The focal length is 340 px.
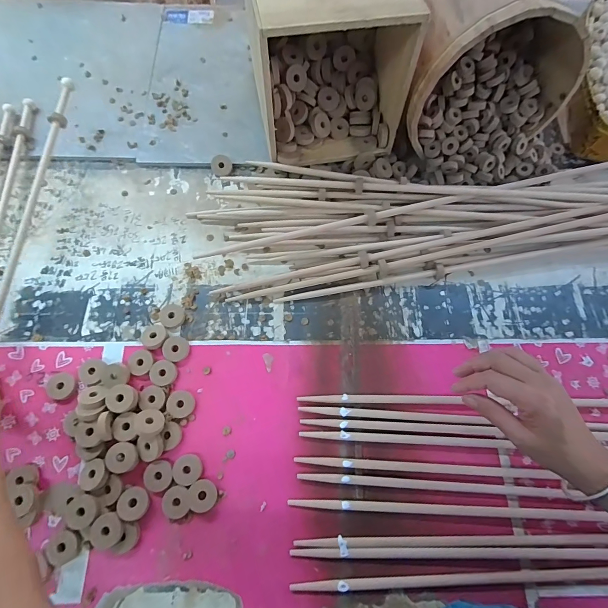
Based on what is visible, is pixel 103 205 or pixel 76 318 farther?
pixel 103 205

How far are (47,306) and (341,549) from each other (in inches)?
20.39

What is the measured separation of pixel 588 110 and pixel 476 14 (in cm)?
29.3

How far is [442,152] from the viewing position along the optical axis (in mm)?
537

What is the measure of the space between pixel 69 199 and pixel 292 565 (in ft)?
2.06

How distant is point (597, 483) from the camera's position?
31.0 centimetres

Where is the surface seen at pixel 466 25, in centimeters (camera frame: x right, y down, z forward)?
(19.8, -33.9, 41.5)

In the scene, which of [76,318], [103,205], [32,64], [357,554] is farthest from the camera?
[32,64]

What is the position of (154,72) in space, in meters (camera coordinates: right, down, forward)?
(-0.283, -0.436, 0.643)

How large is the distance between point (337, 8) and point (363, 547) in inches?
24.48

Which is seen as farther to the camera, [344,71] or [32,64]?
[32,64]

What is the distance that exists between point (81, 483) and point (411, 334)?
1.547 ft

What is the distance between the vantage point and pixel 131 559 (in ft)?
1.31

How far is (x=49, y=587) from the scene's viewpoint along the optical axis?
39.0 cm

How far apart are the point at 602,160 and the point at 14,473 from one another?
992mm

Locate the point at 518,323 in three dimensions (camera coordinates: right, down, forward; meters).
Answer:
(0.315, 0.029, 0.501)

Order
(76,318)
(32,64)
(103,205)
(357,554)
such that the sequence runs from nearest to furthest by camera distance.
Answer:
(357,554), (76,318), (103,205), (32,64)

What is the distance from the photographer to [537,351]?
48.8 centimetres

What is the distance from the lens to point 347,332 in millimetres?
498

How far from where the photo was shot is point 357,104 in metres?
0.55

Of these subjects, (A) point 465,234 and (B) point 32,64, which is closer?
(A) point 465,234

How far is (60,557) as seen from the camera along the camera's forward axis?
15.59 inches

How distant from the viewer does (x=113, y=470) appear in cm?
41.4
